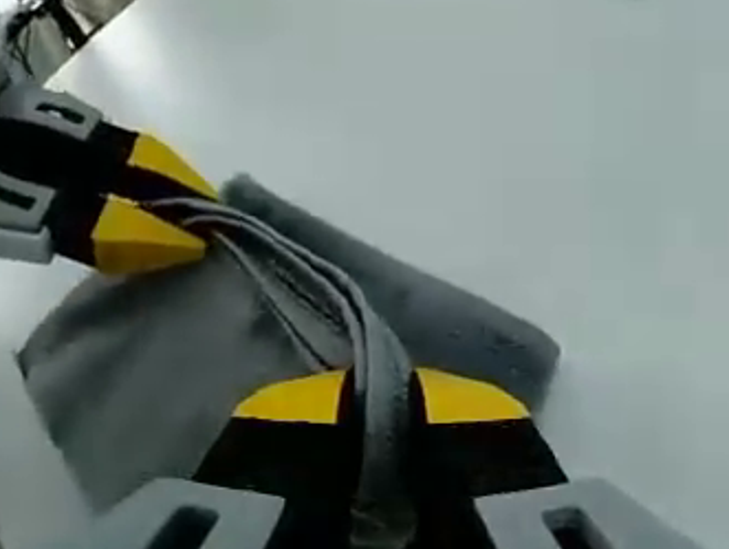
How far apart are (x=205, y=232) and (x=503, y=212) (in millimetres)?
135

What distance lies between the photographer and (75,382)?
190 mm

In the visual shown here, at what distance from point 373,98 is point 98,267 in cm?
19.4

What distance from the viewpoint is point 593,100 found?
0.719ft

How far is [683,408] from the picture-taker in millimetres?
142

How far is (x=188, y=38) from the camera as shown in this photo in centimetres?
43.4

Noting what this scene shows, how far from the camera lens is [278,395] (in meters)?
0.102

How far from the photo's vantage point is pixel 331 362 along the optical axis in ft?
0.540

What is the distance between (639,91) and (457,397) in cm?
20.9

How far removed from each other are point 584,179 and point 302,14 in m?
0.300

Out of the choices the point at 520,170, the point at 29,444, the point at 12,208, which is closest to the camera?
the point at 12,208

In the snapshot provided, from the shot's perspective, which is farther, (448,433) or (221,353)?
(221,353)

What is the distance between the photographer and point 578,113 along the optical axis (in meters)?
0.219

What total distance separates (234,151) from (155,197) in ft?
0.395

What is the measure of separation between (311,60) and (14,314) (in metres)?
0.325

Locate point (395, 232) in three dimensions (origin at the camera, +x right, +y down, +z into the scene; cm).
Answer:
(1.5, -2.0, 22.6)

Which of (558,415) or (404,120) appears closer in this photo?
(558,415)

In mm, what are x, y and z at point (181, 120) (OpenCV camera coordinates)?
(-152, -121, 348)

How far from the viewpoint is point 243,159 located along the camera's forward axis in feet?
0.961

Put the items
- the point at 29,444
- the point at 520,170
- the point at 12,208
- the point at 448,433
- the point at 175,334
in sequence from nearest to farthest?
the point at 448,433
the point at 12,208
the point at 175,334
the point at 520,170
the point at 29,444

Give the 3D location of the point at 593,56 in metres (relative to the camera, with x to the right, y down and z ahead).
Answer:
(0.139, -0.124, 0.232)

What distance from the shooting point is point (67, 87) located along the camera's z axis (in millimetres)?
522

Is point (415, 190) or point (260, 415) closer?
point (260, 415)
